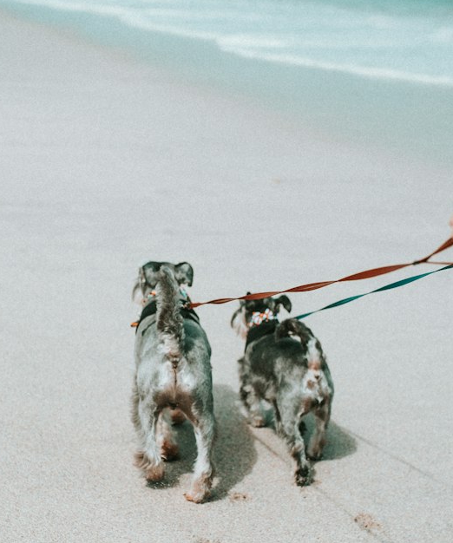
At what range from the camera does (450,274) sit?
5628 mm

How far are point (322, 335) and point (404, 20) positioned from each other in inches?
541

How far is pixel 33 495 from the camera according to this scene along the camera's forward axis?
10.9 ft

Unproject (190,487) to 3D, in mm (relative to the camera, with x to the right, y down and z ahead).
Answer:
(-149, 873, 3493)

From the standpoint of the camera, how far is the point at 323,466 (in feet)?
12.1

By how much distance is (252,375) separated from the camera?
3866 mm

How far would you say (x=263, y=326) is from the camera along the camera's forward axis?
3.91 m

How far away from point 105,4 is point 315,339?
16.8 meters

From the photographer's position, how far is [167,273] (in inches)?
136

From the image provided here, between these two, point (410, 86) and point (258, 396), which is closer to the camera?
point (258, 396)

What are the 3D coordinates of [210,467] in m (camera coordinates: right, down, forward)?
(-0.07, 0.78, 3.40)

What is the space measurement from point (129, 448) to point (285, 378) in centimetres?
75

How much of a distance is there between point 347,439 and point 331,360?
705 mm

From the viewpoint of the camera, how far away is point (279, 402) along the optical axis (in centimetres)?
365

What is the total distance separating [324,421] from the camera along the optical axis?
359cm

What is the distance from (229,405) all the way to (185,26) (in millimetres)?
12631

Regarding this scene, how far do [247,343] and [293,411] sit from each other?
21.0 inches

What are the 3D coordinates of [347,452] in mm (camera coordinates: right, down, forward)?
(532, 791, 3785)

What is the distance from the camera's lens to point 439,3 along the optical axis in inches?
779
